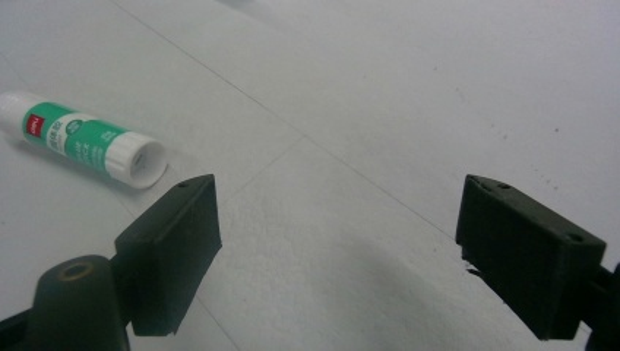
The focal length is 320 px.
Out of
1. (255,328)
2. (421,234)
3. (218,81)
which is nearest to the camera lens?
(255,328)

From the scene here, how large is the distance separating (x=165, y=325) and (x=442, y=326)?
10.7cm

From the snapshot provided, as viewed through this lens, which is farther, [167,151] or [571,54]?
[571,54]

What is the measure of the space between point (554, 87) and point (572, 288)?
0.614 ft

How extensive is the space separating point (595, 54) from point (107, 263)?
0.299 metres

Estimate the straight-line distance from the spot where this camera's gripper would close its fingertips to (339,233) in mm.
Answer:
43

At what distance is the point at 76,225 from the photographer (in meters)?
0.154

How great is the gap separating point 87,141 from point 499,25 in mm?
279

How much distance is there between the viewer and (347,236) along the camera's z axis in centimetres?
14.9

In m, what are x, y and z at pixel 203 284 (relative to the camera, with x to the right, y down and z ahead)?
(-0.046, 0.048, 0.138)

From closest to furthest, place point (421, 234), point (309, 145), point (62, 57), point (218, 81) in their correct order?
point (421, 234), point (309, 145), point (218, 81), point (62, 57)

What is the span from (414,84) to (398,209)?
0.092 meters

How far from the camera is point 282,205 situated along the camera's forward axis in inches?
6.21

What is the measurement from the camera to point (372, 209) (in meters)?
0.156

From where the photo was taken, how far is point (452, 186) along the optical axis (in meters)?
0.162

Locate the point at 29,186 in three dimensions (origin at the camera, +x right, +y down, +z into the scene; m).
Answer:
(-0.148, 0.006, 0.168)

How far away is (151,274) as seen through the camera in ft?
0.211

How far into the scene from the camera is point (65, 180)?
0.169 meters

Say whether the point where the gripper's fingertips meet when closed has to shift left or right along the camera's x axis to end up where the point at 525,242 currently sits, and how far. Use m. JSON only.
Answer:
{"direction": "right", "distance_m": 0.040}

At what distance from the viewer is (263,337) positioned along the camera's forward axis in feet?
0.414

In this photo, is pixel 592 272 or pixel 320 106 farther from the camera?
pixel 320 106

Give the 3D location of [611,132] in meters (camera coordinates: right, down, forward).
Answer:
(0.172, -0.024, 0.180)

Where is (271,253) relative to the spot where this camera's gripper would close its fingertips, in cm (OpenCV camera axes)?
(-2.6, 2.9, 3.2)

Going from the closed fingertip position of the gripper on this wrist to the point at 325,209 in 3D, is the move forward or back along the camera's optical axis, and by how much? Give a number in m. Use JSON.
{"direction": "forward", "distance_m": 0.044}

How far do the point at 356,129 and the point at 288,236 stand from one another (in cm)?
7.4

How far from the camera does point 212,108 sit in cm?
19.5

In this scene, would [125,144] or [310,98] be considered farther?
[310,98]
